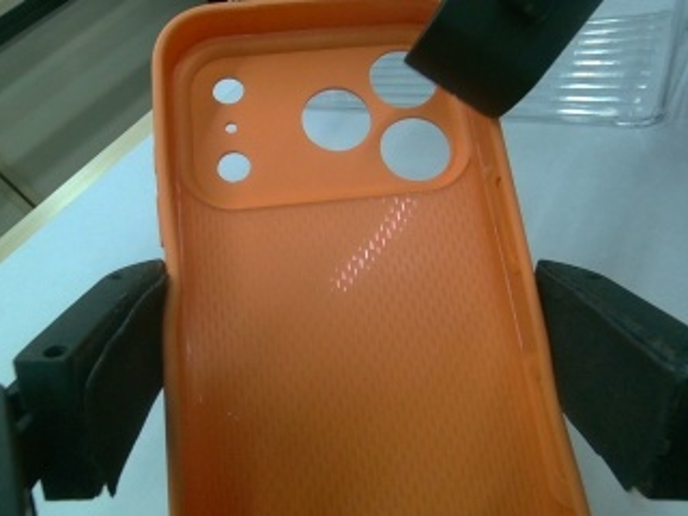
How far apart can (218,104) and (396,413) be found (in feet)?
0.236

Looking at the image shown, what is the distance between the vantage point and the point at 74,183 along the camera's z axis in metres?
0.427

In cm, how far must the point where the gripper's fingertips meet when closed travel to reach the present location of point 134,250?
21.3

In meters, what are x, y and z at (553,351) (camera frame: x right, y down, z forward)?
(0.036, 0.016, 0.085)

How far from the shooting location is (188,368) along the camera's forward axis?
0.084m

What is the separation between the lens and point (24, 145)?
1.220 metres

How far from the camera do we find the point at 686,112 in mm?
211

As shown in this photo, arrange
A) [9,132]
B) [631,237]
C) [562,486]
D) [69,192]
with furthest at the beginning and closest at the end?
[9,132] → [69,192] → [631,237] → [562,486]

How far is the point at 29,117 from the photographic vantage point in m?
1.209

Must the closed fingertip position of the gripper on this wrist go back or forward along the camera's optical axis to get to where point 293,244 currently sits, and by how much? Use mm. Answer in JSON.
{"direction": "back", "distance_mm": 21}

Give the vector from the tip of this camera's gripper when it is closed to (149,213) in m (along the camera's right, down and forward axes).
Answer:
(-0.131, -0.036, 0.189)

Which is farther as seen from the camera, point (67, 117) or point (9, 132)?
point (67, 117)

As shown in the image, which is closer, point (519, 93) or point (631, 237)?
point (519, 93)

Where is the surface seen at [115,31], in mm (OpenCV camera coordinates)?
(-687, -682, 1331)

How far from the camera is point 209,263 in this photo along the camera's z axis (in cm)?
8.9

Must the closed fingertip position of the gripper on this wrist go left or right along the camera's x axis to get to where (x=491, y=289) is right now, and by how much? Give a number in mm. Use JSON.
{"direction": "right", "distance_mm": 28}

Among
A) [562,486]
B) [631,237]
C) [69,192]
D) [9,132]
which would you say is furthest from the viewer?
[9,132]

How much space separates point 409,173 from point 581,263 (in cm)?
9.6

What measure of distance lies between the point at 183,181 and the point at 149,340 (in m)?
0.033

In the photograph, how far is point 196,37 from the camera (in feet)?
0.307

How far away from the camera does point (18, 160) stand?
1.216m

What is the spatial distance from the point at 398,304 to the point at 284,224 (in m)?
0.027

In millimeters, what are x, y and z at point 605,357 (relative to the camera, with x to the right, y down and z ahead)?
(38, 15, 72)

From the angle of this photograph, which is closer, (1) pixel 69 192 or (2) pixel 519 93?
(2) pixel 519 93

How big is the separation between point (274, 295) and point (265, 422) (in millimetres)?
23

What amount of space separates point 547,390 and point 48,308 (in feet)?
0.932

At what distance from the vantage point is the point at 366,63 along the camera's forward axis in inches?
4.01
